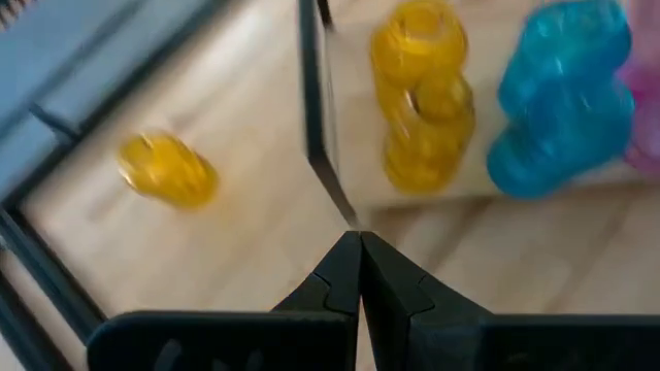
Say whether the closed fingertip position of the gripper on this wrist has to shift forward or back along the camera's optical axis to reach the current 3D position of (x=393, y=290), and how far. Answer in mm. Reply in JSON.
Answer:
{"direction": "back", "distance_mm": 42}

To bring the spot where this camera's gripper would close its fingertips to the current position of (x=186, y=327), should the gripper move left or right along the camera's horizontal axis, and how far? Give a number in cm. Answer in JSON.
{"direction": "left", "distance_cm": 2.5}

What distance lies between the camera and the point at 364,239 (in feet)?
0.32

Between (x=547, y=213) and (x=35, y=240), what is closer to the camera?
(x=547, y=213)

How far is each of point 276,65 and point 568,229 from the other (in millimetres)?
355

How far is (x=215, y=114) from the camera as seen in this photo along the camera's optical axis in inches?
15.51

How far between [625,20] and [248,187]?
33.4 centimetres

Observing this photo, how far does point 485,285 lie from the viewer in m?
0.31

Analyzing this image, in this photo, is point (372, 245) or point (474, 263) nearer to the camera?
point (372, 245)

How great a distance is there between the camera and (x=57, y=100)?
1.359 feet

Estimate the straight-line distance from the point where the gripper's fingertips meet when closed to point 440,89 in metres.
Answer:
0.13

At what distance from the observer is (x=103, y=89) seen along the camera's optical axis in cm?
41.0

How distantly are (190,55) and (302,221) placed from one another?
0.26 m

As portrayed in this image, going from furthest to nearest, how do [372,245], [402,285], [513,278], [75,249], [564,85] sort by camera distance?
[75,249]
[513,278]
[564,85]
[372,245]
[402,285]

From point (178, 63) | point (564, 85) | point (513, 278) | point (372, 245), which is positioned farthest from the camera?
point (178, 63)

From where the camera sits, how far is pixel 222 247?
1.147ft

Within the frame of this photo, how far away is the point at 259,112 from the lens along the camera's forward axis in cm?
38.7

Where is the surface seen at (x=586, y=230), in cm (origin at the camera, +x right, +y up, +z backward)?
(23.6, -3.9, -30.7)

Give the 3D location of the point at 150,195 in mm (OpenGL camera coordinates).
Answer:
(-166, -6, -303)

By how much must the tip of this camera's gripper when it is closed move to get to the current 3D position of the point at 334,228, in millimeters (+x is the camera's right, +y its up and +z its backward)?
(-8, -21, -230)

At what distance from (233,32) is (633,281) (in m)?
0.50

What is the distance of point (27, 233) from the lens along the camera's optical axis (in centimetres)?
37.4

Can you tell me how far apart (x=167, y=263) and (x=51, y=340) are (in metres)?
0.14

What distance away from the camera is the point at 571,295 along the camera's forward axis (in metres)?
0.29

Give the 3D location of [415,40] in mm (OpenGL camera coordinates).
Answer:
(55, 99, -222)

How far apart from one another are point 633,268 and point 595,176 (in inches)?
3.75

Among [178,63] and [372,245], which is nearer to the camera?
[372,245]
